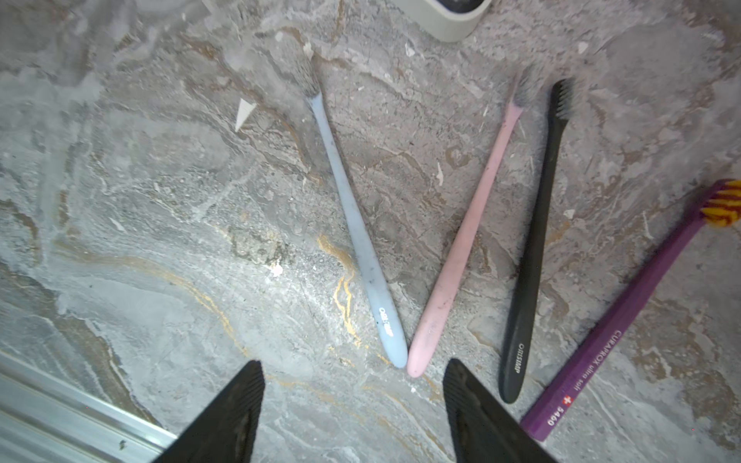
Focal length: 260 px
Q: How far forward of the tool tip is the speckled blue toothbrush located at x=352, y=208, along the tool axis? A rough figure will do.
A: 9 cm.
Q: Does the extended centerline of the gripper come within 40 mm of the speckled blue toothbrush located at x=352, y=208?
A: Yes.
